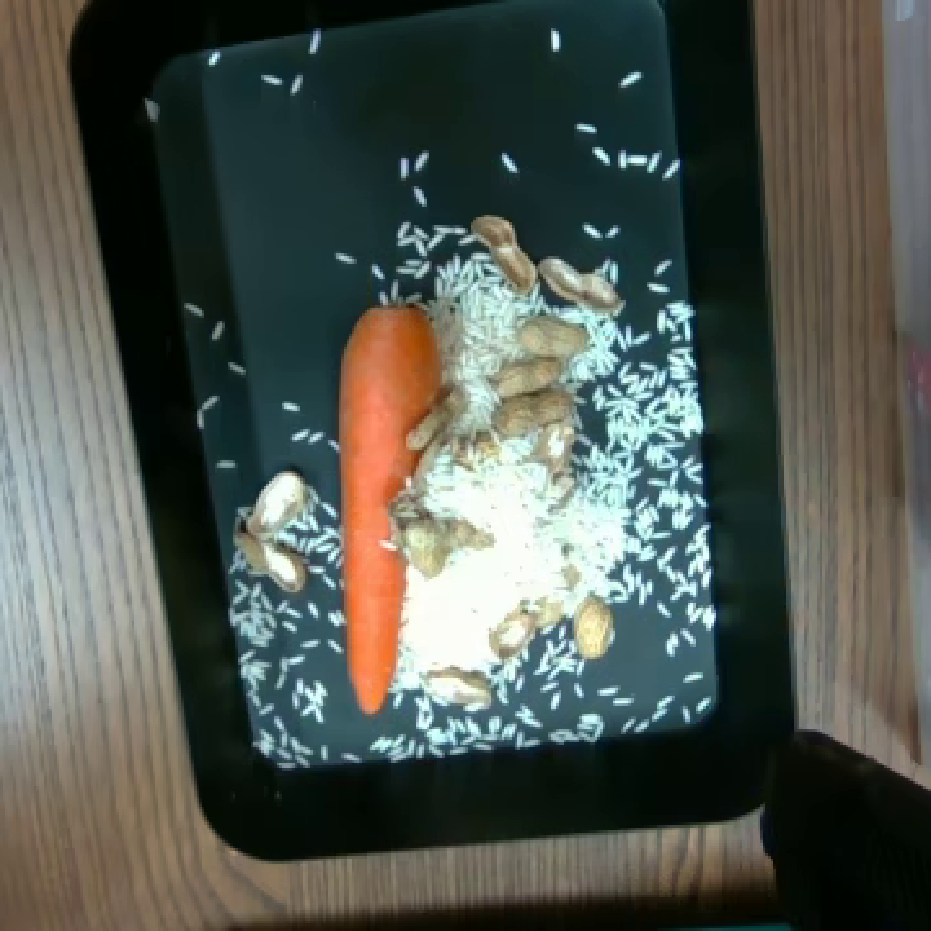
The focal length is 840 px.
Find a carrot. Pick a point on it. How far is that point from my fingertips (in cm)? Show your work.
Where the fingertips would meet: at (362, 766), depth ~ 9.5 cm
Carrot: at (394, 363), depth ~ 25.5 cm
Forward = object depth - fingertip depth = 25.5 - 9.5 = 16.0 cm
Right of the fingertips ~ 0.8 cm
Down from the fingertips ~ -6.6 cm
Total distance = sqrt(forward**2 + right**2 + down**2) = sqrt(16.0**2 + 0.8**2 + (-6.6)**2) = 17.3 cm
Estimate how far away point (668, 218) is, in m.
0.268
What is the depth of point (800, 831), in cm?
8.9
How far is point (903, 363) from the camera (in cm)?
27.2
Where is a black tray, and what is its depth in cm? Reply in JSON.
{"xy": [681, 777], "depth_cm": 29.5}
